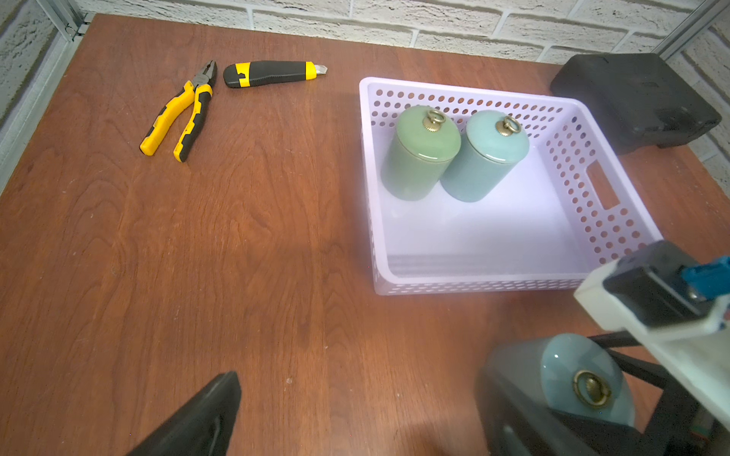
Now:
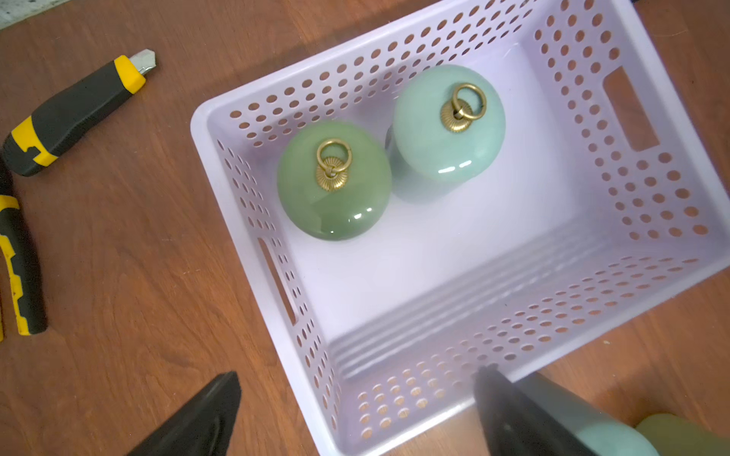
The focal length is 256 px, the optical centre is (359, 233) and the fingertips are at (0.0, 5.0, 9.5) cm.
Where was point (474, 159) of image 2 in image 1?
[509, 150]
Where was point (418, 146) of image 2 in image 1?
[480, 135]
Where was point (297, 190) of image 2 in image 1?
[410, 123]
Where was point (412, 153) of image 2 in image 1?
[475, 138]
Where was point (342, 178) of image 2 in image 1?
[437, 127]
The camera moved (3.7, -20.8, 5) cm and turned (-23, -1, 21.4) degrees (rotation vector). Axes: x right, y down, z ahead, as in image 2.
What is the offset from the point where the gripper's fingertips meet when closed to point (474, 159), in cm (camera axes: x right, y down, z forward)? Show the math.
Match in image 1: (509, 150)
Lens distortion: small
Corrected for the turn = (509, 150) rotated by (23, 1, -21.4) degrees = (487, -65)
Shift in y = -65 − 159 = -224 px
Pixels from centre = -65 − 233 = -298 px
Depth = (focal length × move down − pixels from centre × move ahead) ÷ shift = (256 × (-20.8) − (-298) × 5) ÷ (-224) = (-5324.8 − (-1490)) ÷ (-224) = -3834.8 ÷ (-224) = 17.1 cm
Right of the camera ≈ 7.7 cm
Down from the camera ≈ -4.7 cm
From the fingertips = (right, down, depth) − fingertips = (7.7, -4.7, 17.1) − (0.0, 5.0, 9.5) = (7.7, -9.7, 7.6) cm
Between the fingers? no
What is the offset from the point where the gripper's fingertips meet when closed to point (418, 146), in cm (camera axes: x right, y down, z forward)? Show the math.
Match in image 1: (480, 135)
Lens distortion: small
Corrected for the turn = (480, 135) rotated by (23, 1, -21.4) degrees = (445, -73)
Shift in y = -73 − 146 = -219 px
Pixels from centre = -73 − 233 = -306 px
Depth = (focal length × move down − pixels from centre × move ahead) ÷ shift = (256 × (-20.8) − (-306) × 5) ÷ (-219) = (-5324.8 − (-1530)) ÷ (-219) = -3794.8 ÷ (-219) = 17.3 cm
Right of the camera ≈ 4.0 cm
Down from the camera ≈ -5.5 cm
From the fingertips = (right, down, depth) − fingertips = (4.0, -5.5, 17.3) − (0.0, 5.0, 9.5) = (4.0, -10.5, 7.8) cm
Between the fingers? no
